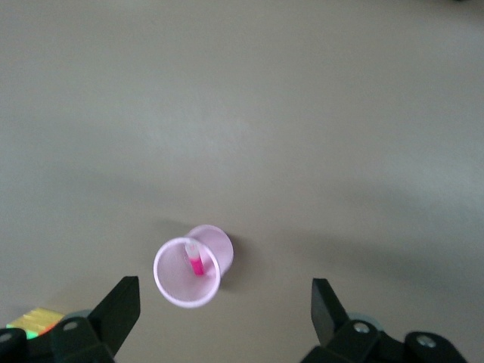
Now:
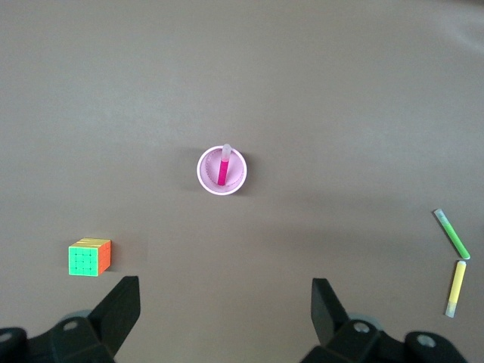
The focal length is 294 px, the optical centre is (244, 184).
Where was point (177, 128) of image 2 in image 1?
[152, 192]
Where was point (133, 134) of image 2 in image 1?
[101, 194]
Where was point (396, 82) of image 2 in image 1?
[471, 161]
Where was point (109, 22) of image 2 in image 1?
[86, 57]
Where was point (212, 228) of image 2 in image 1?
[184, 325]
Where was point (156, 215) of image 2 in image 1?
hidden
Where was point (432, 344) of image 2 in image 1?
on the gripper
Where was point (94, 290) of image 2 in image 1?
out of view
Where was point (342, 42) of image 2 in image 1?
[388, 97]
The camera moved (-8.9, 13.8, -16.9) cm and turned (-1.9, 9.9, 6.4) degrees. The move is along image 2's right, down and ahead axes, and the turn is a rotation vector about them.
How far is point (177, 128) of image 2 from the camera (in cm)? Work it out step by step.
In image 1: (152, 192)
Lens distortion: small
Without the rotation = (152, 192) rotated by (1.9, -9.9, -6.4) degrees = (94, 196)
Parallax in x = 94 - 177 = -83 px
Pixels from centre = 94 - 244 = -150 px
Depth = (focal length * move right - pixels from centre * move ahead) / parallax = (294 * (-8.9) - (-150) * (-16.9)) / (-83) = (-2616.6 - 2535) / (-83) = -5151.6 / (-83) = 62.1 cm
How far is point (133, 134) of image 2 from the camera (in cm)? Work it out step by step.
In image 1: (101, 194)
Lens distortion: small
Without the rotation = (101, 194) rotated by (1.9, -9.9, -6.4) degrees = (34, 205)
Parallax in x = 34 - 133 = -99 px
Pixels from centre = 34 - 244 = -210 px
Depth = (focal length * move right - pixels from centre * move ahead) / parallax = (294 * (-8.9) - (-210) * (-16.9)) / (-99) = (-2616.6 - 3549) / (-99) = -6165.6 / (-99) = 62.3 cm
